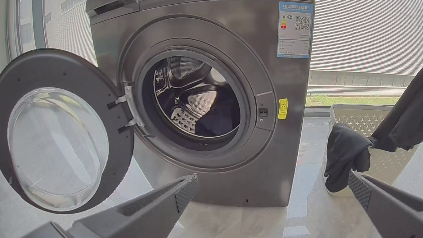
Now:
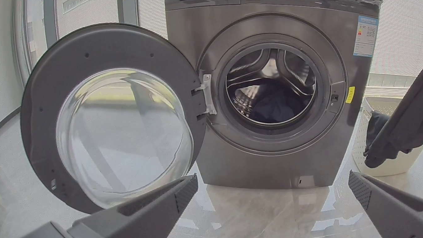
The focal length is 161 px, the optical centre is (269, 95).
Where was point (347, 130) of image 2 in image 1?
[287, 149]
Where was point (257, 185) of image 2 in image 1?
[203, 199]
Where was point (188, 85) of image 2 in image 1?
[103, 99]
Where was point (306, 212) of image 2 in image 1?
[252, 234]
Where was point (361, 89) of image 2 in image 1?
[297, 101]
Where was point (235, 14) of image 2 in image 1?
[138, 22]
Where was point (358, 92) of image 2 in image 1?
[293, 105]
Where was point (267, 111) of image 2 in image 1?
[209, 123]
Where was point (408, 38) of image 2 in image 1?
[397, 34]
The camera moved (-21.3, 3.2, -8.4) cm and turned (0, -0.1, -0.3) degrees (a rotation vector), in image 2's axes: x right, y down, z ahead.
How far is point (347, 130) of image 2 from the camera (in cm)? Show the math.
Same point in image 1: (287, 149)
Lens distortion: too large to triangulate
Estimated depth ~ 51.7 cm
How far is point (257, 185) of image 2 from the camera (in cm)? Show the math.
Same point in image 1: (203, 199)
Lens distortion: too large to triangulate
Estimated depth ~ 63.4 cm
